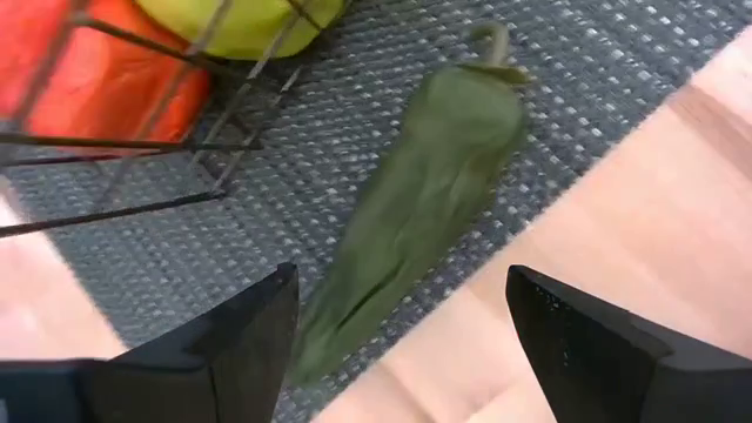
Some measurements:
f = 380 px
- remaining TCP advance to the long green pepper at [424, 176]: 14 mm
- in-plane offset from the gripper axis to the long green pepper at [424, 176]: right 6 mm and up 26 mm
